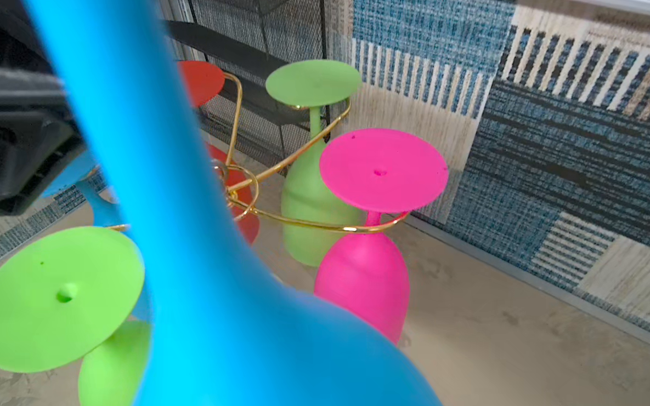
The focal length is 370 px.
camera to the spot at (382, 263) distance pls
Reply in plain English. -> The spot at (382, 263) sits about 269 millimeters away.
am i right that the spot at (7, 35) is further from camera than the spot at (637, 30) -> No
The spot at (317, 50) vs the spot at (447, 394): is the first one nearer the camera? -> No
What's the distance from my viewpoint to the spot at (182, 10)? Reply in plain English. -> It's about 773 millimeters away.
